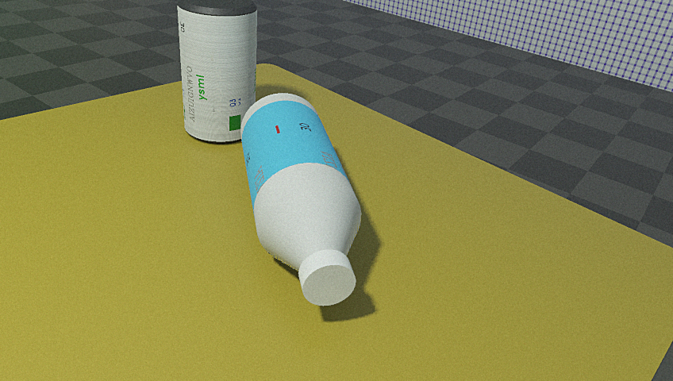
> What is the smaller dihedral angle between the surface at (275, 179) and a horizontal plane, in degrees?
around 39°
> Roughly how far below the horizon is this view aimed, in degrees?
around 32°
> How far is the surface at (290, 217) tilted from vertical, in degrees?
around 41°
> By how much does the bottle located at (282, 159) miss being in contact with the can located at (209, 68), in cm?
around 3.9cm
